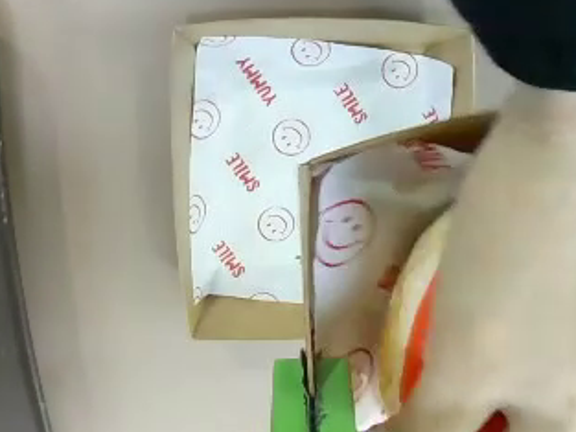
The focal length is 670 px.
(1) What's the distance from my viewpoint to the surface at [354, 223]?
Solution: 0.143 m
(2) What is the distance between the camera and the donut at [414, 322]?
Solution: 0.157 m
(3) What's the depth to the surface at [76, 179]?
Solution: 0.310 m
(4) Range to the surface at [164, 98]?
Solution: 0.302 m
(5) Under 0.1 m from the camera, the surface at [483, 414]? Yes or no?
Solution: No
